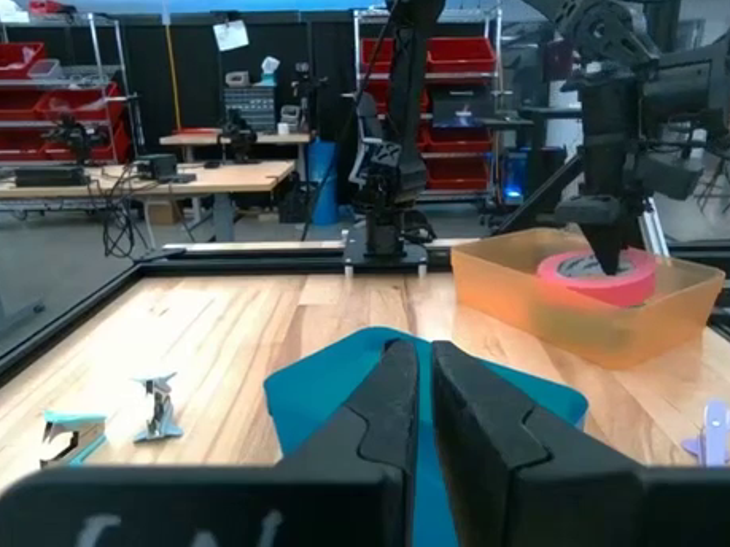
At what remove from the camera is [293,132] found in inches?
160.82

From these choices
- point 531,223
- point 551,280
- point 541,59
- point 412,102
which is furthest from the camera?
point 541,59

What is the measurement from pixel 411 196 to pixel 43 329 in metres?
0.478

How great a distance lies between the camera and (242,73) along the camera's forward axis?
4.346 meters

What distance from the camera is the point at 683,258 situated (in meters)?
0.758

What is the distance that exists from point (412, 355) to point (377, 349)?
1.059ft

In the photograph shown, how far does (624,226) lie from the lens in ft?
1.753

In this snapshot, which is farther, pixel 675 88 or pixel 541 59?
pixel 541 59

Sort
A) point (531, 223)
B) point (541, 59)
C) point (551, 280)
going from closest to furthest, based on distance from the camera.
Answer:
point (551, 280) < point (531, 223) < point (541, 59)

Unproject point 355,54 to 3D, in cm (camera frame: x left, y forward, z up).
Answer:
(7.3, 412.0, 174.4)

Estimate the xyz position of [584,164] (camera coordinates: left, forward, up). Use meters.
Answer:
(-0.236, 0.547, 0.117)

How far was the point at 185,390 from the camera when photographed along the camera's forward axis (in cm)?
46.8

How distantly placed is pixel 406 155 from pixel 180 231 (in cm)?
291.8

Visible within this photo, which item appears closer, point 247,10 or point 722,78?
point 722,78

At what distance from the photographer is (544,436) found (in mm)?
64

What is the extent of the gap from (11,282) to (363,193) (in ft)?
11.074

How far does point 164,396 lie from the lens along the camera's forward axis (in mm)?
427

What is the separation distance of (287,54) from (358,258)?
4017mm

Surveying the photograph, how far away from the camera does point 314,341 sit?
55.7cm

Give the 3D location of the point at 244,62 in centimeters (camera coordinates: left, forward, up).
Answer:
(100.4, 432.3, 175.5)

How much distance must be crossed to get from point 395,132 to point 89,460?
51.7cm

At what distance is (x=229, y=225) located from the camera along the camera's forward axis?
7.555 ft
